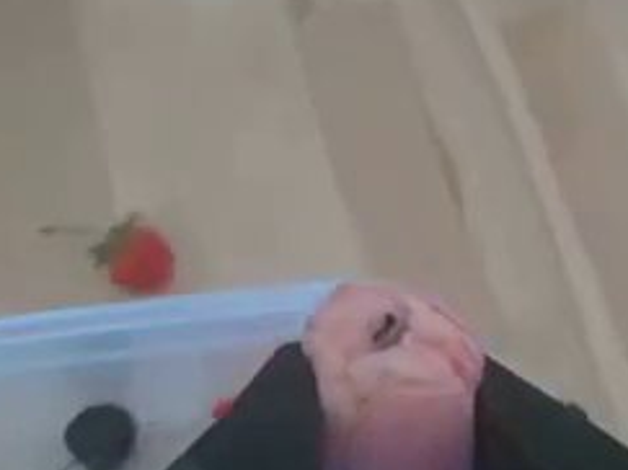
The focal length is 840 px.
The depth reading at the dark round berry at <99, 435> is 31.2 centimetres.
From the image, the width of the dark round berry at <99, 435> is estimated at 2.5 centimetres.
